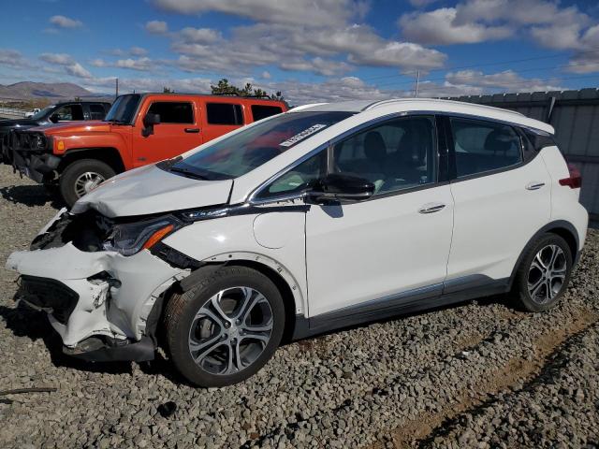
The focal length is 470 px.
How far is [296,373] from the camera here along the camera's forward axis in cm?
306

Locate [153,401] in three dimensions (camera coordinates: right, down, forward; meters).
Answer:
(-0.84, 1.02, 2.71)

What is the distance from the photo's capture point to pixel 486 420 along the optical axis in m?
2.61

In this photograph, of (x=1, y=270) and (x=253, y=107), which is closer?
(x=1, y=270)

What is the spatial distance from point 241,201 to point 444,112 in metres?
1.73

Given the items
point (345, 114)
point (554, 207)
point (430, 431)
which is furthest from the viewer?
point (554, 207)

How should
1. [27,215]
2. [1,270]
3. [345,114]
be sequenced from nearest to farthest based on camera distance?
[345,114], [1,270], [27,215]

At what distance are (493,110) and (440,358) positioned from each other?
2041mm

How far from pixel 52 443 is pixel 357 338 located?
2077 millimetres

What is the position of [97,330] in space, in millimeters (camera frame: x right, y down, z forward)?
(-1126, 593, 2637)

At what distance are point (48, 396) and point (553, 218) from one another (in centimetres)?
387

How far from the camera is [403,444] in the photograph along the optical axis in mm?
2447

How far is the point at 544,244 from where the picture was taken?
394 cm

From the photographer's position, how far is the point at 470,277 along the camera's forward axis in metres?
3.61

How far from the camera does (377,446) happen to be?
2420 mm

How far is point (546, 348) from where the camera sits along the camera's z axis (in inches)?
141

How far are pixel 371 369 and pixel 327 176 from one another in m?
1.32

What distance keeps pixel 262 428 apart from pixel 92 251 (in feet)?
4.84

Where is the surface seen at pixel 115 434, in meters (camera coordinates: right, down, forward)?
(-0.94, 1.08, 2.42)

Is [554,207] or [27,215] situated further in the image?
[27,215]

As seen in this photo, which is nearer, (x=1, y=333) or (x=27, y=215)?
(x=1, y=333)

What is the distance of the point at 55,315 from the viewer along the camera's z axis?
2764 mm

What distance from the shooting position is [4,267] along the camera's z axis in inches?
186
